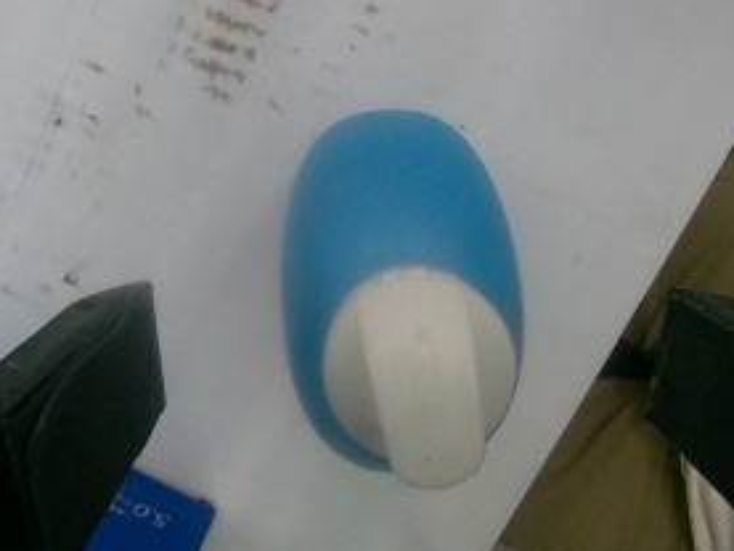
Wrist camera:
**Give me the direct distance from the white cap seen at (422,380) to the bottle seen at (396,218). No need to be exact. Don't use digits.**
three centimetres

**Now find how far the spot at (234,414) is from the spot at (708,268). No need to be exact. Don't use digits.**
thirty-four centimetres

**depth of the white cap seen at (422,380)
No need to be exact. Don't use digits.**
nine centimetres

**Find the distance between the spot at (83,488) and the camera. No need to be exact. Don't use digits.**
seven centimetres

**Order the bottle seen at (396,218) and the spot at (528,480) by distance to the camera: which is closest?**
the bottle seen at (396,218)

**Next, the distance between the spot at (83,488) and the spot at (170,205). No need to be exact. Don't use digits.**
twenty-two centimetres

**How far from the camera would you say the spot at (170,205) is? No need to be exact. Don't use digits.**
twenty-eight centimetres

